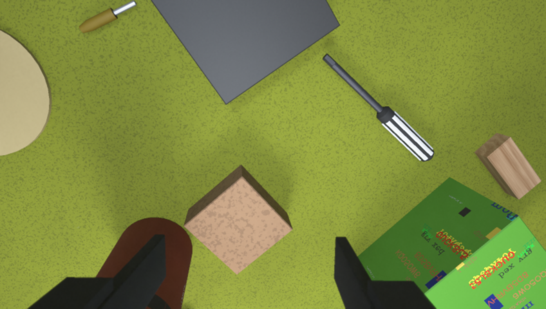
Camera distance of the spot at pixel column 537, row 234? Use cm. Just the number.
36.0
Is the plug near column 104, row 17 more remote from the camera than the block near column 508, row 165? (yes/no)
No.
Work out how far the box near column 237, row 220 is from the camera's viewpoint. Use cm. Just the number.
27.9
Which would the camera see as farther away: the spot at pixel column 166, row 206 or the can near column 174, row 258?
spot at pixel column 166, row 206
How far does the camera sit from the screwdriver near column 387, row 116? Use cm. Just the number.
28.8
